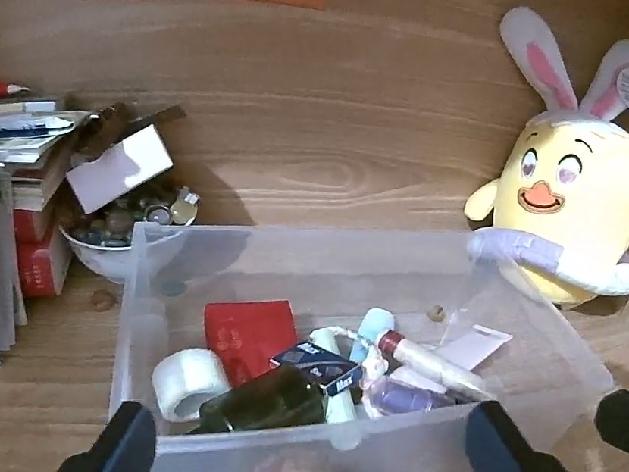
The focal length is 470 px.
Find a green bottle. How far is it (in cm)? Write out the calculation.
Position in the image: (280, 398)
Edge pixels: (202, 405), (322, 391)
Size in the image = √((322 − 202)² + (405 − 391)²) = 121 px
Real size ≈ 6.0 cm
Distance = focal length × real size / size in the image = 470 × 6.0 / 121 = 23.3 cm
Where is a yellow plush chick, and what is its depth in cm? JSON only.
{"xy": [566, 196], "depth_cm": 34.3}
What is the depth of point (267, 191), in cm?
41.6
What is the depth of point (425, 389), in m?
0.255
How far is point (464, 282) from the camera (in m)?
0.366
